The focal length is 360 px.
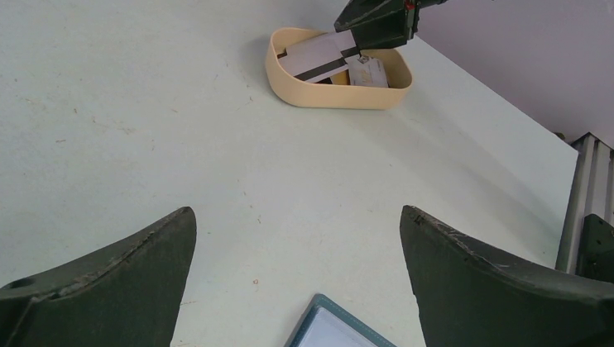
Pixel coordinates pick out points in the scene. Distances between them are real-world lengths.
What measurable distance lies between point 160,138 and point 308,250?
180mm

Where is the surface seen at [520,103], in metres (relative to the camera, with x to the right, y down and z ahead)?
(0.395, -0.129, 0.658)

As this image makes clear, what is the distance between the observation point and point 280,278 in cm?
30.5

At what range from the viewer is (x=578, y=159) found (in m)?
0.58

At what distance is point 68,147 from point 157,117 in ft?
0.28

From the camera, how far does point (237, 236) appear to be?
12.35 inches

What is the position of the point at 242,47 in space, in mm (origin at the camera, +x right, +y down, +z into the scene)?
(-85, -165, 462)

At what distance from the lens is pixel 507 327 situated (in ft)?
0.24

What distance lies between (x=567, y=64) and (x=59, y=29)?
73.0 cm

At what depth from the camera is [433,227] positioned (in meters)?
0.12

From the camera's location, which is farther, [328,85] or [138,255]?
[328,85]

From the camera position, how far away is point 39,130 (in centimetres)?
31.0

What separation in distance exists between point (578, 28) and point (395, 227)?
46.8cm

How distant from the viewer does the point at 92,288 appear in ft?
0.24

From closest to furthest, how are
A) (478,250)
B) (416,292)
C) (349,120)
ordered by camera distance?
1. (478,250)
2. (416,292)
3. (349,120)

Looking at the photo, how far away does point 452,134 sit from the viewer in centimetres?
49.8

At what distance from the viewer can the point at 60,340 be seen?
65mm

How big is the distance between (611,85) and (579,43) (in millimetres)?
86

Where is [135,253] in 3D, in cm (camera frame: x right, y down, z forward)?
(-4.6, 2.2, 9.5)

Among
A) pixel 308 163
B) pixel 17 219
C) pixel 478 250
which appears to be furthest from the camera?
pixel 308 163

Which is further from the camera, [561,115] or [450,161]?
[561,115]

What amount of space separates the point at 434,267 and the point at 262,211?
0.24 meters

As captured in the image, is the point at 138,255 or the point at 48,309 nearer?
the point at 48,309
